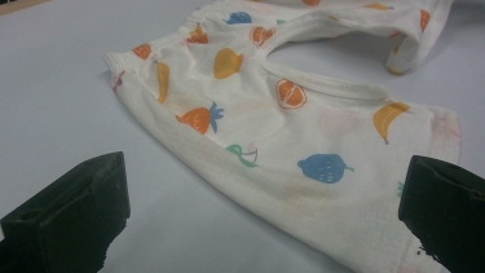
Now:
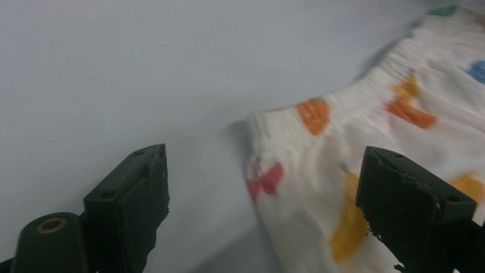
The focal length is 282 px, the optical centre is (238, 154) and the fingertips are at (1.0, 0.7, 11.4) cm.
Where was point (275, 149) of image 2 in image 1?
[123, 68]
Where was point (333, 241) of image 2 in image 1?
[159, 96]
